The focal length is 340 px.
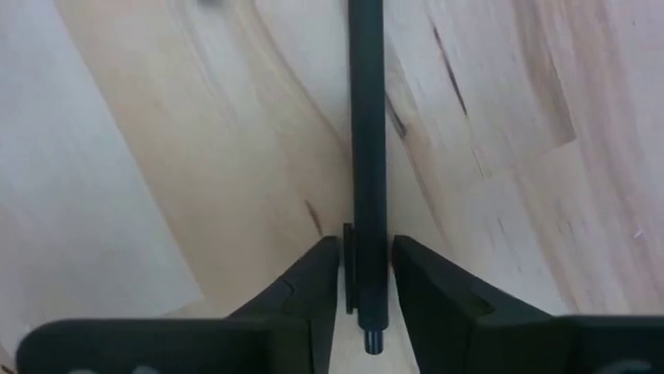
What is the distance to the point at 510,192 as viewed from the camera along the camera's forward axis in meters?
0.096

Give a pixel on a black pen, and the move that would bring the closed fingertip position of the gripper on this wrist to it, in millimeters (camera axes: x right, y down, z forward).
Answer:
(365, 136), offset (-2, -32, -22)

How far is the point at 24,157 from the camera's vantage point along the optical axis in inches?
3.60

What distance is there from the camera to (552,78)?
91 mm

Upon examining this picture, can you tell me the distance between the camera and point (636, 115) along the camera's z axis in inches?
3.65

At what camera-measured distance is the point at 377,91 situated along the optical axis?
0.085m

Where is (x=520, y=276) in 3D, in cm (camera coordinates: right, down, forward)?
(5.6, 2.6, 10.0)

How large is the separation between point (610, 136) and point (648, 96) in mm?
14

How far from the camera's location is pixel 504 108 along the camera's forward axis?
9.2cm

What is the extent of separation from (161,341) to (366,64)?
73 millimetres

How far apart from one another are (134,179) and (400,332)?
0.294 ft

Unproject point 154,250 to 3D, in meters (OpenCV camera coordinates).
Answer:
(-0.052, 0.018, 0.097)

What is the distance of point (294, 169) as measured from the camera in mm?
93

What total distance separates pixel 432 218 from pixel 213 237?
0.207 feet

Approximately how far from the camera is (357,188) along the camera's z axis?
3.54 inches
